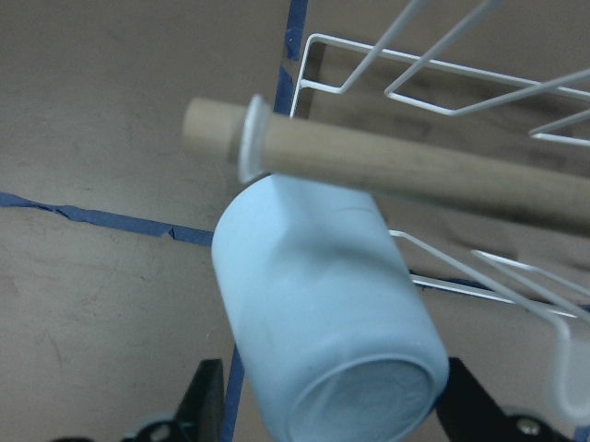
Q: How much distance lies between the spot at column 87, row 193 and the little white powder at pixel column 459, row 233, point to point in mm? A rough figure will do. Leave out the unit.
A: not in the image
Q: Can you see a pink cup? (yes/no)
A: no
